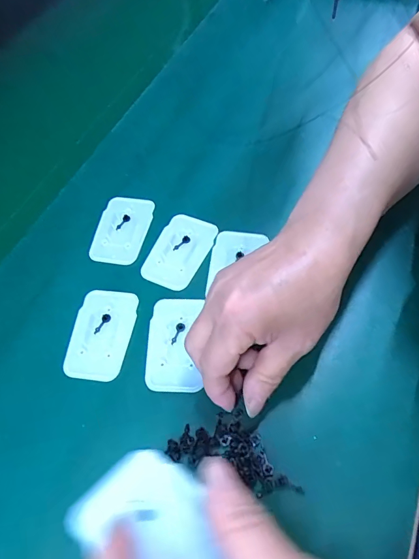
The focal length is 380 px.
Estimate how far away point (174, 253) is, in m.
0.314
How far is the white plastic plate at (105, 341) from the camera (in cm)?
28.5
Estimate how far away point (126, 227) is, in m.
0.330
